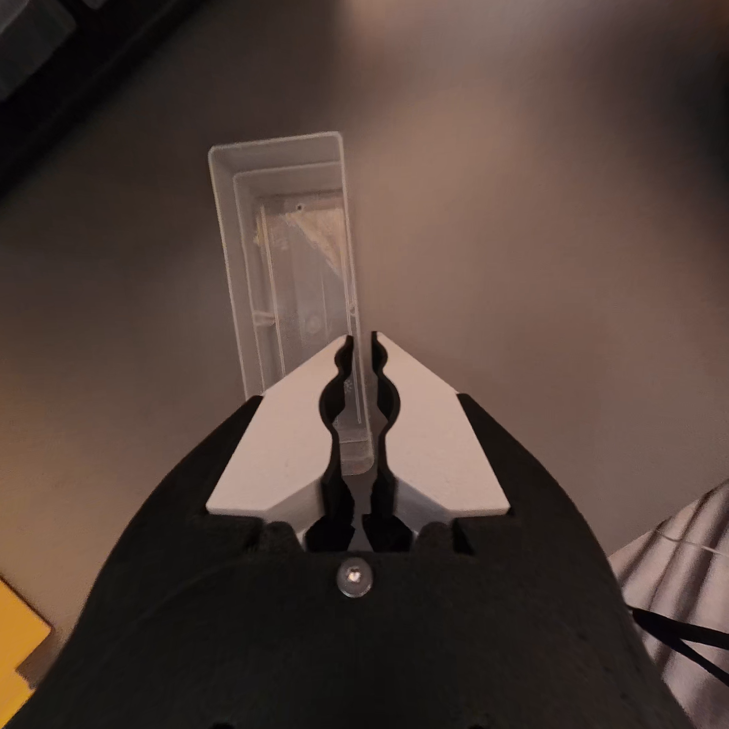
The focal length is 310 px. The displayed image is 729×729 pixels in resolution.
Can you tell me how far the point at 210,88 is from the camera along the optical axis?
0.159 m

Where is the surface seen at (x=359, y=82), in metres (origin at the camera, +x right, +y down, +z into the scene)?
(-0.002, -0.144, 0.156)

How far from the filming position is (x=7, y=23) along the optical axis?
4.56 inches

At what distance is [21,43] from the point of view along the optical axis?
0.427ft

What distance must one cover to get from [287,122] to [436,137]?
78 mm

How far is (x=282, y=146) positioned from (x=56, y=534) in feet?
0.875

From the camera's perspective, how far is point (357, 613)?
0.046 meters

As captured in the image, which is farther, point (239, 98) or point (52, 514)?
point (52, 514)

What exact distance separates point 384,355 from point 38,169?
218mm

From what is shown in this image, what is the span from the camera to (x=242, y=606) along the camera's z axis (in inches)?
1.85

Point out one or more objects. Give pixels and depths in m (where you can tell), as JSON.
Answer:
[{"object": "clear drawer", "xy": [282, 253]}, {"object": "grey table", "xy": [512, 237], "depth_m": 0.163}]

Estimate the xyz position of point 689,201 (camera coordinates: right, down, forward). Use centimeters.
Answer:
(16.8, -8.4, 15.8)

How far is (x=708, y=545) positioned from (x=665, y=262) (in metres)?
0.180

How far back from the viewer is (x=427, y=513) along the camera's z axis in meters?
0.066

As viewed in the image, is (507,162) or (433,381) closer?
(433,381)

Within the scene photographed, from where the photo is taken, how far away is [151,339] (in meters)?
0.176

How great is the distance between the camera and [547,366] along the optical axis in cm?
17.0

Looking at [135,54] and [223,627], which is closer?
[223,627]
